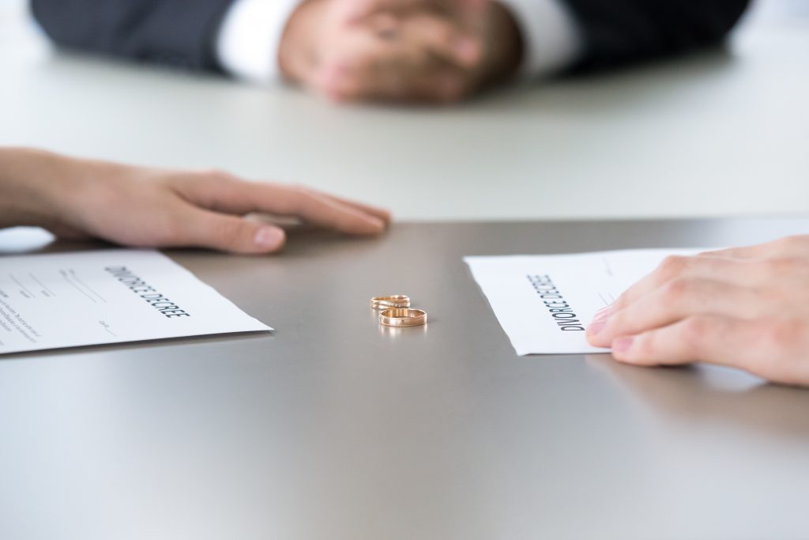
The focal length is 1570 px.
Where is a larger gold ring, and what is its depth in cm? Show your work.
Position in the image: (403, 317)
Edge pixels: (379, 317), (427, 317)
Size in pixels = 427 - 379 = 48 px
Real size ≈ 2.1 cm
Distance from the camera = focal length · real size / size in pixels = 1570 · 2.1 / 48 = 68.7 cm
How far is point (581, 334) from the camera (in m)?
0.680
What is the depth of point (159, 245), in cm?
82.3
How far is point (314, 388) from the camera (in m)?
0.630
